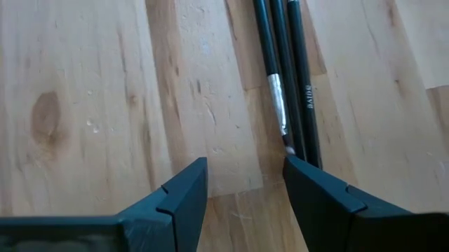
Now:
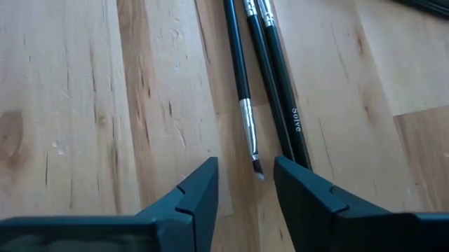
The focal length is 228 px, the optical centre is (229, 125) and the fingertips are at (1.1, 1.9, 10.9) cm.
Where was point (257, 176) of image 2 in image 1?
[287, 150]
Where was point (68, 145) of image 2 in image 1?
[101, 124]
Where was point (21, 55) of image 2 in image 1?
[51, 37]
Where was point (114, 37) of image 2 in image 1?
[140, 18]
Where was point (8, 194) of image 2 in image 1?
[49, 170]
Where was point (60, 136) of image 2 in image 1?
[94, 115]
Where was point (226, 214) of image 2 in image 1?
[256, 188]
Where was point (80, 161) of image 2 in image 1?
[113, 139]
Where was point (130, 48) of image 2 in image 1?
[157, 28]
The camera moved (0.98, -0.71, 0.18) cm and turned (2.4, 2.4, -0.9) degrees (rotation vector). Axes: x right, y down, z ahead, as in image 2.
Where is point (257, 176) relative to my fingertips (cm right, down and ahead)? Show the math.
Match in image 1: (287, 150)
Lens distortion: small
Corrected for the turn = (287, 150) rotated by (-2.4, -2.4, 0.9) degrees = (277, 160)
Parallax in x = 277 - 257 = 20 px
Pixels from centre = 277 - 229 = 48 px
Depth = (focal length * move right - pixels from centre * move ahead) / parallax = (228 * 0.98 - 48 * 0.18) / 20 = (223.44 - 8.64) / 20 = 214.8 / 20 = 10.7 cm
Right of the camera = (x - centre x) * depth / focal length = (257 - 229) * 10.7 / 228 = 1.3 cm
Down from the camera = (y - centre y) * depth / focal length = (176 - 125) * 10.7 / 228 = 2.4 cm
From the fingertips = (right, down, depth) - fingertips = (1.3, 2.4, 10.7) - (1.1, 1.9, 10.9) = (0.2, 0.5, -0.2) cm
Is that point where the fingertips would close? yes
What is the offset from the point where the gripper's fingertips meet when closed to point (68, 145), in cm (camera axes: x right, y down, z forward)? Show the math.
Match in image 1: (101, 124)
Lens distortion: small
Corrected for the turn = (101, 124) rotated by (-2.4, -2.4, 0.9) degrees = (88, 132)
Parallax in x = 88 - 68 = 20 px
Pixels from centre = 88 - 229 = -141 px
Depth = (focal length * move right - pixels from centre * move ahead) / parallax = (228 * 0.98 - (-141) * 0.18) / 20 = (223.44 - (-25.38)) / 20 = 248.82 / 20 = 12.4 cm
Right of the camera = (x - centre x) * depth / focal length = (68 - 229) * 12.4 / 228 = -8.8 cm
Down from the camera = (y - centre y) * depth / focal length = (145 - 125) * 12.4 / 228 = 1.1 cm
From the fingertips = (right, down, depth) - fingertips = (-8.8, 1.1, 12.4) - (1.1, 1.9, 10.9) = (-9.9, -0.8, 1.5) cm
Is that point where the fingertips would close? no
